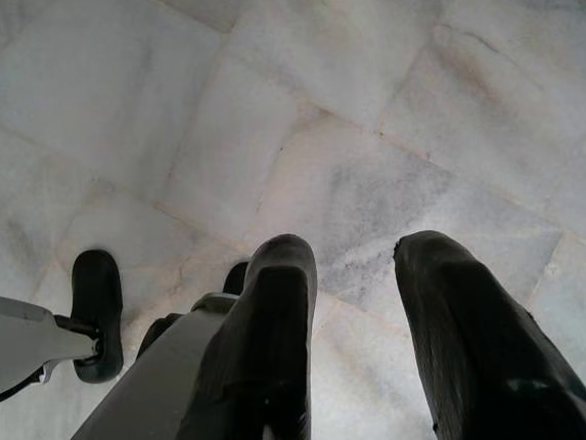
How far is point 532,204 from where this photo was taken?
655 millimetres

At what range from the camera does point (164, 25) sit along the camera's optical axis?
671 mm

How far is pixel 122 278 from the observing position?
671 mm

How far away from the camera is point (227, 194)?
0.67 meters

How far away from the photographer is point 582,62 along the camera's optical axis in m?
0.65

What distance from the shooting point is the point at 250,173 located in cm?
66.4

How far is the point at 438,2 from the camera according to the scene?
0.66 metres

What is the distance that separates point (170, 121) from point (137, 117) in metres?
0.05

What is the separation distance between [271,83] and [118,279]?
400 mm

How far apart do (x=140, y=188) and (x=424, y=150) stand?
460 mm

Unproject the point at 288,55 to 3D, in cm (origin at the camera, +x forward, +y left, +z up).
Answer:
(66.4, 0.6, 26.5)

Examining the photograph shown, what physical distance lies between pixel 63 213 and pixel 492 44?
745 millimetres

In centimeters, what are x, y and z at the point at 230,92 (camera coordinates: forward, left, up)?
(66.6, 10.0, 20.6)

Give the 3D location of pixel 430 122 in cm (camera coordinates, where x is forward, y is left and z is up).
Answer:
(65.7, -22.0, 15.6)

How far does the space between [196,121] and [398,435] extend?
1.936 ft

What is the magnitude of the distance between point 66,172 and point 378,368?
23.28 inches

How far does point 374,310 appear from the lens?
0.66 meters

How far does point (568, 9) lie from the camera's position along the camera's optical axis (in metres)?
0.65
